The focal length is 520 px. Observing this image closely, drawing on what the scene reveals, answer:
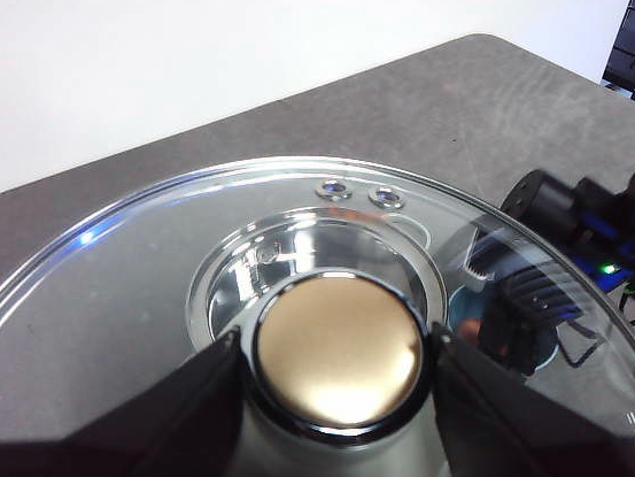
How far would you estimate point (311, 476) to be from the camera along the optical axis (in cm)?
11.9

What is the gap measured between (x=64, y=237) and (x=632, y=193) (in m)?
0.385

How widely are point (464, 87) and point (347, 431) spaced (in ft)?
3.334

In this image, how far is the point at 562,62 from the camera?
148.5 centimetres

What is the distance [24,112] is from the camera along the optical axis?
0.762 metres

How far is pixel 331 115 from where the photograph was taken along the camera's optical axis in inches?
37.91

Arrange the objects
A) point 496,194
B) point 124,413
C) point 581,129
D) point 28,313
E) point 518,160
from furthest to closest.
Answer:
point 581,129, point 518,160, point 496,194, point 28,313, point 124,413

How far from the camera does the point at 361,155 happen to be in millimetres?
867

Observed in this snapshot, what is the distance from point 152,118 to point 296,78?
0.287 metres

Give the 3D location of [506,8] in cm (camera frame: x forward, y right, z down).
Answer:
(121.7, 44.7, -54.2)

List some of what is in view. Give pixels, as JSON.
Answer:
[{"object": "clear glass lid", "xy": [133, 268]}]

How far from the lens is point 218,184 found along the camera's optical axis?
0.208 m

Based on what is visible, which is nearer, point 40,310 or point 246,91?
point 40,310

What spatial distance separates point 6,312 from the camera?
0.178m

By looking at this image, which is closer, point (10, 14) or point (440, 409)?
point (440, 409)

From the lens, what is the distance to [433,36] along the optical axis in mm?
1141

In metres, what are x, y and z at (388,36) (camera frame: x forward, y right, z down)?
(1.068, 0.147, -0.416)

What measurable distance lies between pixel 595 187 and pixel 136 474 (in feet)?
1.408
